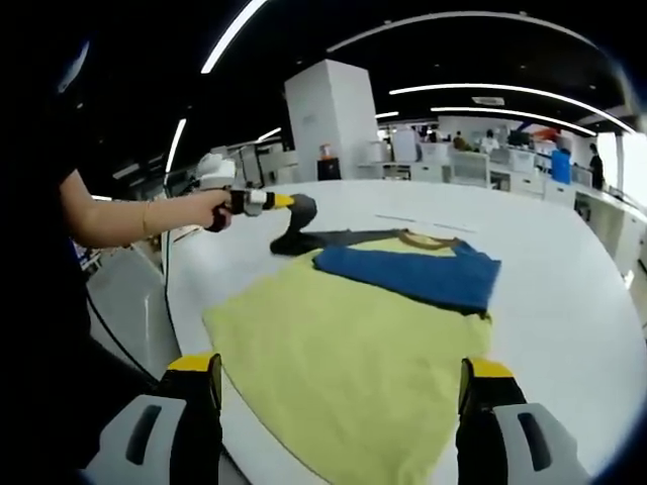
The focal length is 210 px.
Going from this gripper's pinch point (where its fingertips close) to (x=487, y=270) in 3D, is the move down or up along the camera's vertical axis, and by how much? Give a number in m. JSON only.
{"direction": "up", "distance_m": 0.039}

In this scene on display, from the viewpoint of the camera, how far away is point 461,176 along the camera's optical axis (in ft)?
6.088

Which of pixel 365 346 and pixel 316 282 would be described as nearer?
pixel 365 346

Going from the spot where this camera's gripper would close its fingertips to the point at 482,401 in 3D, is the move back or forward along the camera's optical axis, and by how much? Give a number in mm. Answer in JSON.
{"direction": "back", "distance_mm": 72}

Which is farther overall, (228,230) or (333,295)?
(228,230)

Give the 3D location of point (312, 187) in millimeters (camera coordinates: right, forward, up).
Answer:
(-150, 1325, 470)

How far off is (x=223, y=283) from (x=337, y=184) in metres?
1.041

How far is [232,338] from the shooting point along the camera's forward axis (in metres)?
0.251

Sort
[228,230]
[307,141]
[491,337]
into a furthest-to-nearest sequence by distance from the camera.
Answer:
[307,141], [228,230], [491,337]

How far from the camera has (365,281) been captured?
31.8cm

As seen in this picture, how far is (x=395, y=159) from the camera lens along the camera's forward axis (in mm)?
2355

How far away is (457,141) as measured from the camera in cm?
472.0

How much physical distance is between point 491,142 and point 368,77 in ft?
12.653

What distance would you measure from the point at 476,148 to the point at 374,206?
6123 mm

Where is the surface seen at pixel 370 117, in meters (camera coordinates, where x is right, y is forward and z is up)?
(0.563, 2.930, 2.343)

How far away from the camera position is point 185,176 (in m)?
4.259

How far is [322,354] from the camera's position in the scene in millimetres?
216

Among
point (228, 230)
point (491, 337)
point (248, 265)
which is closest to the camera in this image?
point (491, 337)

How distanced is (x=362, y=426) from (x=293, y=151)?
374.8 centimetres

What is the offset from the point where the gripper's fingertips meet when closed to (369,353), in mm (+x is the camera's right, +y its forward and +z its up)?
(23, 80, -42)

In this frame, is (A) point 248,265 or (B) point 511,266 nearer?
(B) point 511,266

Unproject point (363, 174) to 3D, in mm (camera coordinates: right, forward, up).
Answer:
(409, 3024, 1289)

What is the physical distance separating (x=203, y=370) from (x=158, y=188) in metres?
6.078

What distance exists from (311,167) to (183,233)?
2634 mm

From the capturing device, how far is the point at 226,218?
0.336 meters

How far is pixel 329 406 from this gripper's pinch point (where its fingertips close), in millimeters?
84

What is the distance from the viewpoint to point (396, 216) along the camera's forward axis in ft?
1.883
